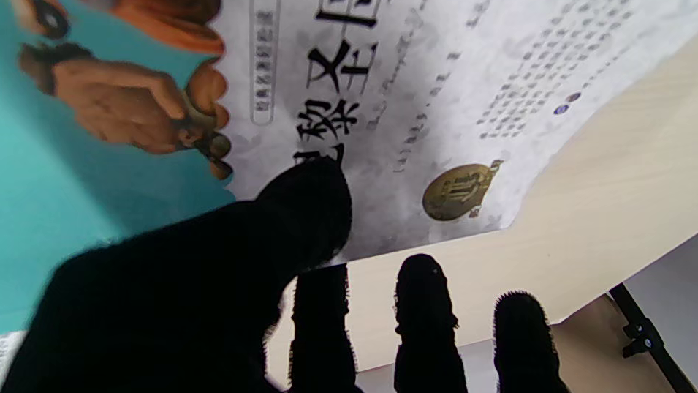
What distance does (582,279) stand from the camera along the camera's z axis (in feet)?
1.073

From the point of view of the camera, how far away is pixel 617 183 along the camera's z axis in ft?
0.609

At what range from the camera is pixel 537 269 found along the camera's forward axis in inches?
11.06

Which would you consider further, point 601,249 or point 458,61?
point 601,249

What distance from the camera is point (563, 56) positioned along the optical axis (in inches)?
4.12

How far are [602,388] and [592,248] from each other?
35.8 cm

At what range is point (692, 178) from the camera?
0.198 metres

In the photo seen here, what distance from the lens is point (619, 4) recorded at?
0.312 feet

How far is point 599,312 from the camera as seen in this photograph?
0.548m

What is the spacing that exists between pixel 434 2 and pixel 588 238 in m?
0.220

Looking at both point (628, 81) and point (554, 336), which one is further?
point (554, 336)

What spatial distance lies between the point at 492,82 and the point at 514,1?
2.3cm

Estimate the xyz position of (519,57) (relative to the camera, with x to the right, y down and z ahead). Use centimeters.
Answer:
(4.5, -3.7, 10.2)

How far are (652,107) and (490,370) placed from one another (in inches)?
19.51

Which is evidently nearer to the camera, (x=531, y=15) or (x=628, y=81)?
(x=531, y=15)

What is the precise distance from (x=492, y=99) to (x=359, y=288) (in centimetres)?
15.2

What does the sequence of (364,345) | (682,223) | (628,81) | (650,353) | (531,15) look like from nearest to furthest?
1. (531,15)
2. (628,81)
3. (682,223)
4. (364,345)
5. (650,353)

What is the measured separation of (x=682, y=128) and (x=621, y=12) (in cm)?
8.8

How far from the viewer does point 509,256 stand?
24.4 cm

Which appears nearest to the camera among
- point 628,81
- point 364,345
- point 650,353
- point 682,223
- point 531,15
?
point 531,15

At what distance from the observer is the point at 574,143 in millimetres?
147

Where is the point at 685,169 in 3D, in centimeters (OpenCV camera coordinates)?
(16.7, -1.3, 18.8)

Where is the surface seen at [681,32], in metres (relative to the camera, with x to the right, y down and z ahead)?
(0.096, -0.047, 0.108)
